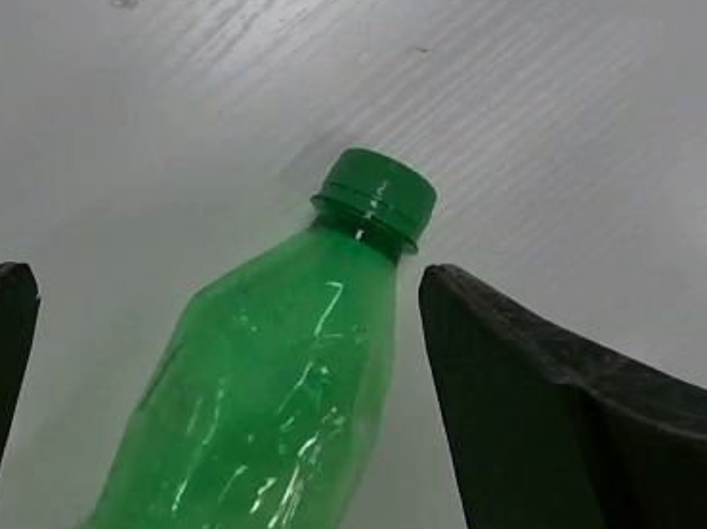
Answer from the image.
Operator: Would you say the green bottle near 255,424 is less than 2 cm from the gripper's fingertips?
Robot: No
